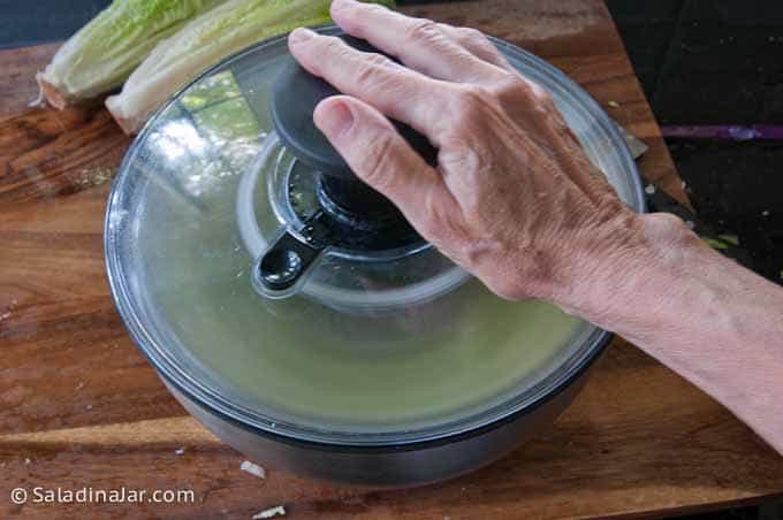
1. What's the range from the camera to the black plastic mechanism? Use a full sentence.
Looking through the camera, the black plastic mechanism is about 22.8 inches away.
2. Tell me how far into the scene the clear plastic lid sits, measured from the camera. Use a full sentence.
From the viewpoint of this photo, the clear plastic lid is 23.0 inches away.
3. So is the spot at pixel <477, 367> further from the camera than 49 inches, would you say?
No
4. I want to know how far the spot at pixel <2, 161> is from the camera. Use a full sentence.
The spot at pixel <2, 161> lies at roughly 31.0 inches from the camera.
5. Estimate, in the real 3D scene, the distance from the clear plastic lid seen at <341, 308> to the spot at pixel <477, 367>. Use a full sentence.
Between the clear plastic lid seen at <341, 308> and the spot at pixel <477, 367>, the distance is 2.8 inches.
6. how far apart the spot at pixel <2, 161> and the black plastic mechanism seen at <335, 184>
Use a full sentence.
A string stretched from the spot at pixel <2, 161> to the black plastic mechanism seen at <335, 184> would measure 12.1 inches.
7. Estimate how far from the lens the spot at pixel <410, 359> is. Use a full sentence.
In camera coordinates, the spot at pixel <410, 359> has a depth of 22.6 inches.
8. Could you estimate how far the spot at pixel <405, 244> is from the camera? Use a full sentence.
The spot at pixel <405, 244> appears at a camera distance of 23.2 inches.
